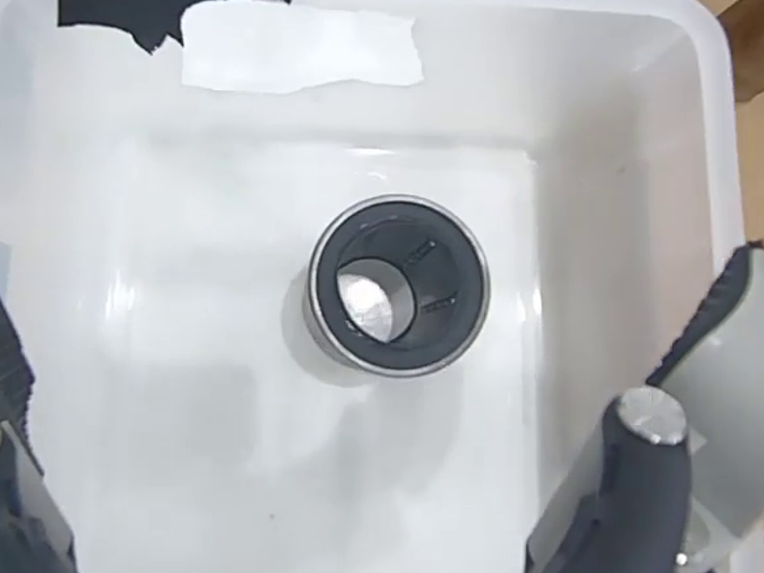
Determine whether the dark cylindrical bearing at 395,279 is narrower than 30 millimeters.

nope

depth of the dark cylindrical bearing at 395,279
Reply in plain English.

241 millimeters, roughly.

